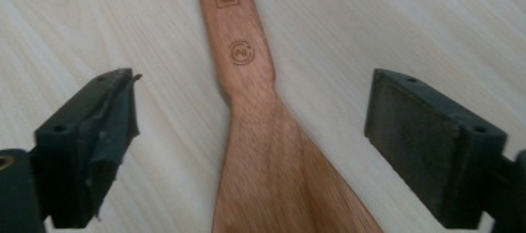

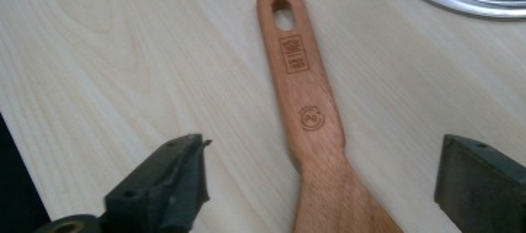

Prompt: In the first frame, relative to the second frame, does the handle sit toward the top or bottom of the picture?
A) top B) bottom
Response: A

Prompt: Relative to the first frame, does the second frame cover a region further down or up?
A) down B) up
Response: B

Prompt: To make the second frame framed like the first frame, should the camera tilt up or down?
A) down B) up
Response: A

